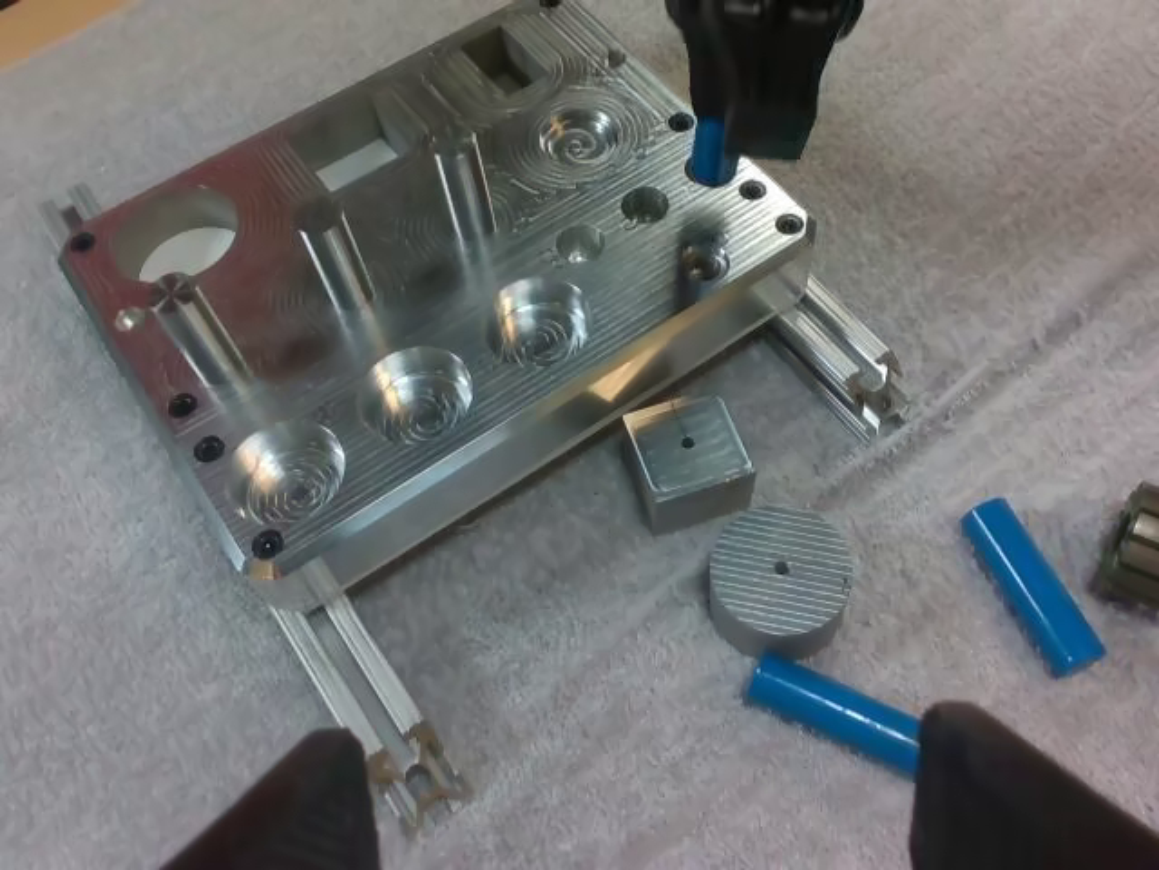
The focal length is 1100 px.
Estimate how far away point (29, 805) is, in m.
0.386
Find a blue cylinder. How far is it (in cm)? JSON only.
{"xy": [1047, 615], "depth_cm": 38.1}
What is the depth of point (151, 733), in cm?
39.6
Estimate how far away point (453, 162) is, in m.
0.392
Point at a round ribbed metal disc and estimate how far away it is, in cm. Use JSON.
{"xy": [783, 562], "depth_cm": 38.2}
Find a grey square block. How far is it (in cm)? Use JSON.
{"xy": [685, 457], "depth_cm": 40.4}
